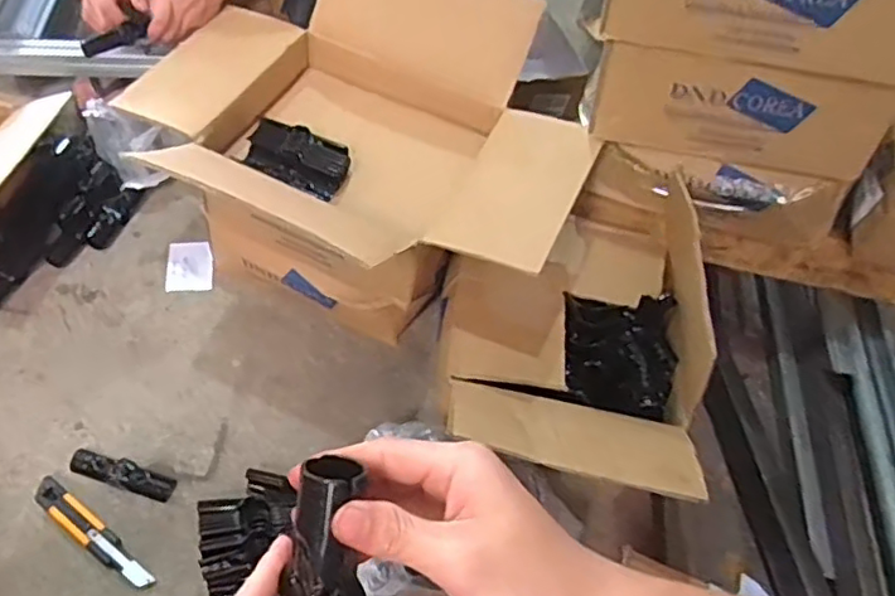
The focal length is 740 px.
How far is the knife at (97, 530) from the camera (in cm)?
85.6
